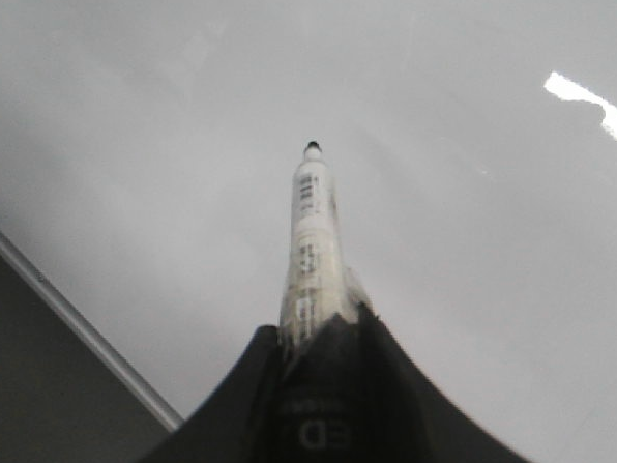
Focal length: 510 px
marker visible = Yes.
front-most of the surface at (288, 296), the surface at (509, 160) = The surface at (288, 296).
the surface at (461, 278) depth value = 27.9 cm.
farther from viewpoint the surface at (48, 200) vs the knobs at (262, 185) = Can't see any knobs.
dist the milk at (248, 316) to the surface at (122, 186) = No milk in this image.
